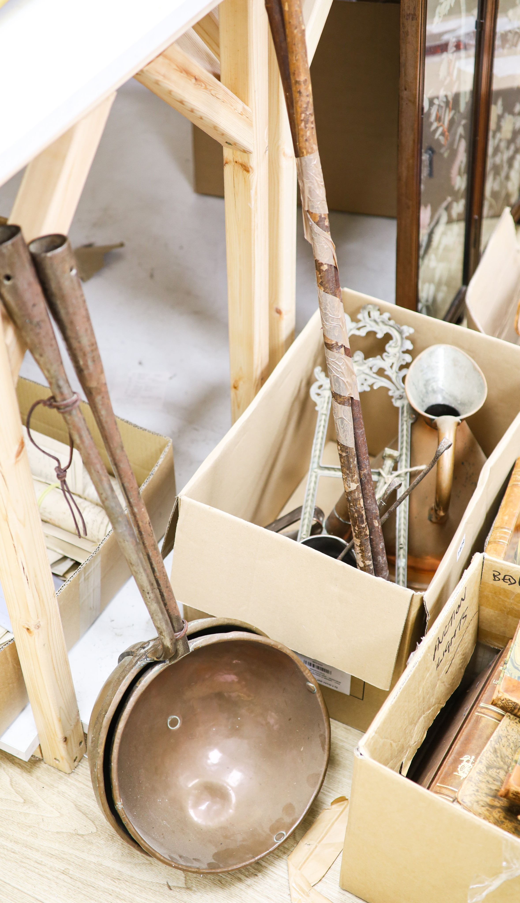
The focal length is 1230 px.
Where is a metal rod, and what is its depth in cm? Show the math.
Position in the image: (98, 390)
Edges: (43, 238), (177, 632)
Size in the image = √((177 - 43)² + (632 - 238)²) = 416 px
Real size ≈ 43.3 cm
Distance = focal length × real size / size in the image = 1230 × 43.3 / 416 = 128.0 cm
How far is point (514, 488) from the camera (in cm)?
178.0
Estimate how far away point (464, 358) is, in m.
1.915
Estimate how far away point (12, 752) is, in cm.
173.2
